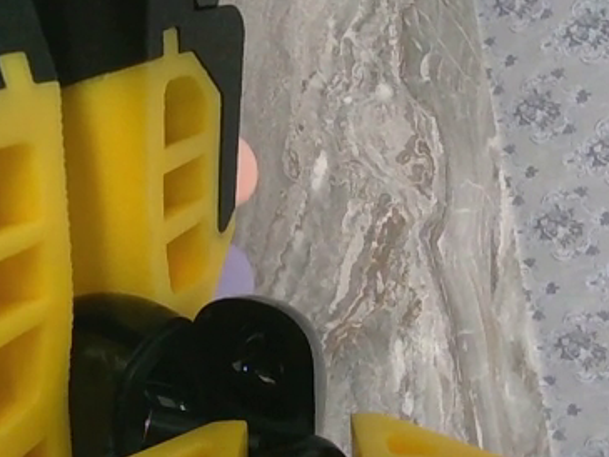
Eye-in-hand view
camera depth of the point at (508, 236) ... 63.2 cm
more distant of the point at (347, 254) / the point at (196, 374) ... The point at (347, 254)
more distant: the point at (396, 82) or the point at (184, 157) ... The point at (396, 82)
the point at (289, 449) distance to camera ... 8.8 cm
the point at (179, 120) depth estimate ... 10.2 cm
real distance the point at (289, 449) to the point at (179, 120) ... 5.2 cm
